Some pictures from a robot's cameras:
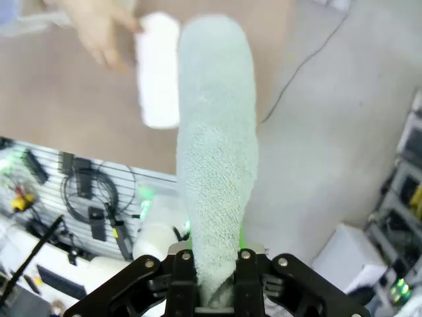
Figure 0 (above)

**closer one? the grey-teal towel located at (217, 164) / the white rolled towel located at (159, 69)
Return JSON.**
{"answer": "grey-teal towel"}

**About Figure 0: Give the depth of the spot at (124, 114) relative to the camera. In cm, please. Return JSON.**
{"answer_cm": 51.5}

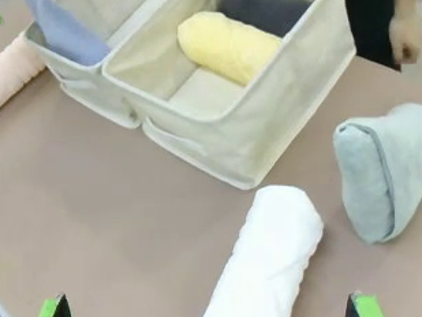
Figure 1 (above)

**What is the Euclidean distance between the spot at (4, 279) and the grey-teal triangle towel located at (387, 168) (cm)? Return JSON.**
{"answer_cm": 56.2}

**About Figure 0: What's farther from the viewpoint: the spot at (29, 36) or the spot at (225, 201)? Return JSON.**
{"answer": "spot at (29, 36)"}

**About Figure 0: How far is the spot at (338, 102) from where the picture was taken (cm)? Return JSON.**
{"answer_cm": 132.6}

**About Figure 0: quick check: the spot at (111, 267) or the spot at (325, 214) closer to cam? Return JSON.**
{"answer": "spot at (111, 267)"}

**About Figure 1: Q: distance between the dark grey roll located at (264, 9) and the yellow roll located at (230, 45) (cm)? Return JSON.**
{"answer_cm": 8.4}

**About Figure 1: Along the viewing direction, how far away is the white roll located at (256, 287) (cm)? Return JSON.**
{"answer_cm": 48.1}

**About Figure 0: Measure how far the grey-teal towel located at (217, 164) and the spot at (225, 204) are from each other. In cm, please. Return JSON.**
{"answer_cm": 2.1}

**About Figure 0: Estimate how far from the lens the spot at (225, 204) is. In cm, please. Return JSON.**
{"answer_cm": 11.6}

